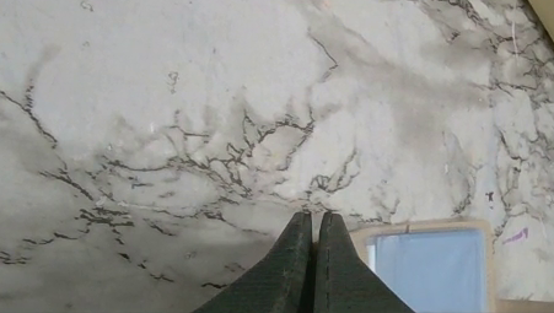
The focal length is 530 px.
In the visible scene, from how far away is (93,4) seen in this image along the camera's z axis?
160 millimetres

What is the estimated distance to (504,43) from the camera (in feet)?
0.929

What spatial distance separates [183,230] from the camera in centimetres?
17.1

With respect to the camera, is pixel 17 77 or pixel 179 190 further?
pixel 179 190

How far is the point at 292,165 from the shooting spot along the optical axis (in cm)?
19.6

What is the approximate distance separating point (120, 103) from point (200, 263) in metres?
0.055

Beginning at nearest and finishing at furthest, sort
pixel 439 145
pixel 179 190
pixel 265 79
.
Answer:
pixel 179 190, pixel 265 79, pixel 439 145

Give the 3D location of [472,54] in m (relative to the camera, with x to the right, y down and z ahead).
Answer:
(0.101, -0.053, 0.265)

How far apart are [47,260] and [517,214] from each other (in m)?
0.234

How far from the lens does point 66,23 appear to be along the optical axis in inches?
6.13

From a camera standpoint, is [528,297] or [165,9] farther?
[528,297]

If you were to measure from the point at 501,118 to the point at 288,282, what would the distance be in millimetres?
223

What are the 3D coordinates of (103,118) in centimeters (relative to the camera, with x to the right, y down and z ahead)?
(-4.9, -1.1, 15.9)

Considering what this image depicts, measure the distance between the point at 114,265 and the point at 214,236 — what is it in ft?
0.105

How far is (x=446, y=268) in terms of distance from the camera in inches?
9.13

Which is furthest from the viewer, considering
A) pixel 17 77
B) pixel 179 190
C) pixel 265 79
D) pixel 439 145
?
pixel 439 145

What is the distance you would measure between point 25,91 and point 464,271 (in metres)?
0.190

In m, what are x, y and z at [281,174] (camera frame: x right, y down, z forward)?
(0.002, 0.007, 0.193)

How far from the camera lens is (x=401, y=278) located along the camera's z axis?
0.217 metres

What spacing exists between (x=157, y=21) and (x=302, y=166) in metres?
0.071

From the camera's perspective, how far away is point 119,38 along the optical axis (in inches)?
6.44

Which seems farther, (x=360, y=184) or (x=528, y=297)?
(x=528, y=297)

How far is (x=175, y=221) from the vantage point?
16.9cm
